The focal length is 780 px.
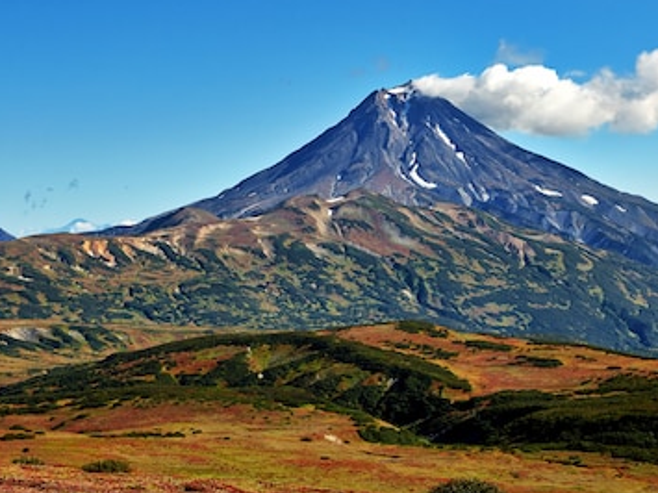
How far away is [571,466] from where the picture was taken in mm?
77766

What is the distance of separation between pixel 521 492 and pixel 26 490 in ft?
121

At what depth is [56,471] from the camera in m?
55.4

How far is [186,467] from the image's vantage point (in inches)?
2550

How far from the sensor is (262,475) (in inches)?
2484

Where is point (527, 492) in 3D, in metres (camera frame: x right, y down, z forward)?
(14.98, 18.72, 60.82)

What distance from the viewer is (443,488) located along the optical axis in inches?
2252

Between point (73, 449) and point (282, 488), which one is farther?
point (73, 449)

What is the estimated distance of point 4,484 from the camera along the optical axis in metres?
43.0

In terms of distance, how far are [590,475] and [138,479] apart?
4137 centimetres

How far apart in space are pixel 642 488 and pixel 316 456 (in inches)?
1140

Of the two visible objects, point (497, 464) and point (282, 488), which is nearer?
point (282, 488)

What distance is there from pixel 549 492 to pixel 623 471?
1679 cm

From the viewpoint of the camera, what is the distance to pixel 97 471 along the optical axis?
58.7m

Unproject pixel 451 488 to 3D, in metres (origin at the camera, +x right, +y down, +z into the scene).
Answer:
(8.66, 17.34, 56.82)

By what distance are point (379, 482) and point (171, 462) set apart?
18.6 metres

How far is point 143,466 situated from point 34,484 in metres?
21.3

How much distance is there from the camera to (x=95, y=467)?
6002 centimetres

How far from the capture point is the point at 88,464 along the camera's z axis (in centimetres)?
6277

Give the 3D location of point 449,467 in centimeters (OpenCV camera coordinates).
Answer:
(1090, 2028, 7255)
